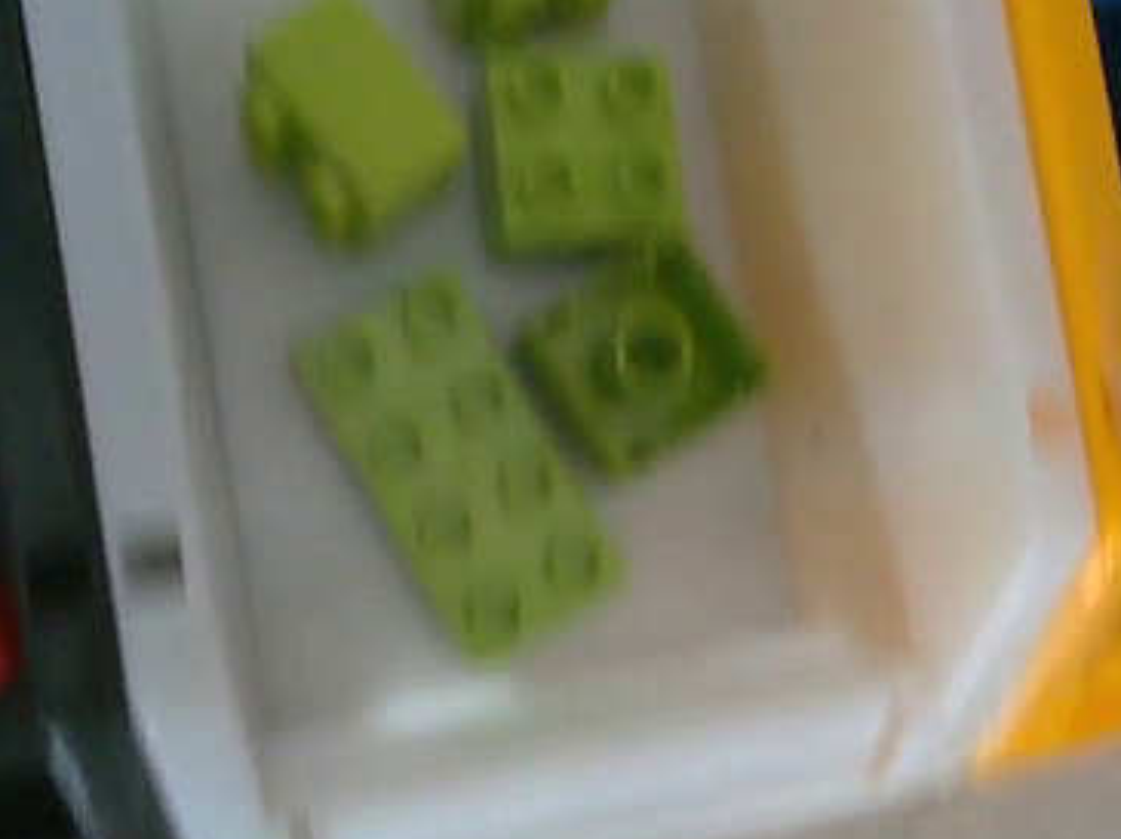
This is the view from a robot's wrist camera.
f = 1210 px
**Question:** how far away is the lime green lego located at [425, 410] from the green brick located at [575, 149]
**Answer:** Close to 5.0 cm.

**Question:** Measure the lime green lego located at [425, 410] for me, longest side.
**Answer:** Best guess, 6.1 cm.

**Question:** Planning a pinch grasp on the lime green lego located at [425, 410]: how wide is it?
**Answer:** Probably around 3.1 cm.

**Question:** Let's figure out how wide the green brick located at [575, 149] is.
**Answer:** Probably around 3.4 cm.

